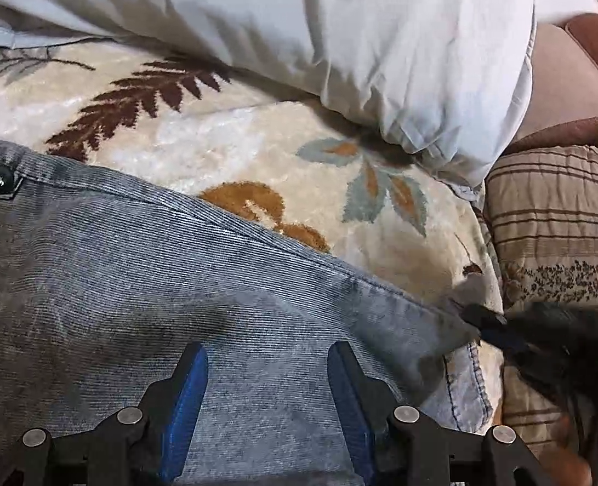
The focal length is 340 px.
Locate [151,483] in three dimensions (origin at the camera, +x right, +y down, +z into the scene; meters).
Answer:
(-0.031, 0.053, 0.057)

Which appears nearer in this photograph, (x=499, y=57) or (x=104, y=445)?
(x=104, y=445)

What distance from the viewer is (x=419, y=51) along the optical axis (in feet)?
0.85

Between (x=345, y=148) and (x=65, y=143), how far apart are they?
25.1cm

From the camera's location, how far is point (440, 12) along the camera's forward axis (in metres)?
0.24

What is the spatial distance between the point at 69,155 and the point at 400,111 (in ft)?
0.86

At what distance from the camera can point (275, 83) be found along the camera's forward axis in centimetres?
31.5

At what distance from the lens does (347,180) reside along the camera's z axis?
0.32 m

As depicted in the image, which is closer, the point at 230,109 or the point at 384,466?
the point at 384,466

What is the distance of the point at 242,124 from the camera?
0.910ft

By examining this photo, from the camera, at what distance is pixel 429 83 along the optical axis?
26.0 cm

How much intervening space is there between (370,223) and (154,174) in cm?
18.4

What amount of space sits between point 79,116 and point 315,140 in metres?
0.21

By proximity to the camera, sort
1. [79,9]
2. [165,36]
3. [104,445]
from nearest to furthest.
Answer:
[104,445] → [79,9] → [165,36]

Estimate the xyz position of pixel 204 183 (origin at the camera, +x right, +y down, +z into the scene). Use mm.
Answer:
(-68, -44, 243)

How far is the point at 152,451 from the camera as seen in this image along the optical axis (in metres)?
0.06

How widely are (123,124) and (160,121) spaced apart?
2.9cm

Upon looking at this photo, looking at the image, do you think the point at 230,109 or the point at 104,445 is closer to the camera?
the point at 104,445

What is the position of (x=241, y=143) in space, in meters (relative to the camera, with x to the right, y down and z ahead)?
(-0.046, -0.082, 0.272)

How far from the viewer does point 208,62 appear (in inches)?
10.43

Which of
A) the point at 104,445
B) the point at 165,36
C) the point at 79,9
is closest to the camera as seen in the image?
the point at 104,445

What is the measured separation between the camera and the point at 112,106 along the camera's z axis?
0.21 metres

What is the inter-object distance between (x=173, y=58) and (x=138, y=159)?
4.11 inches
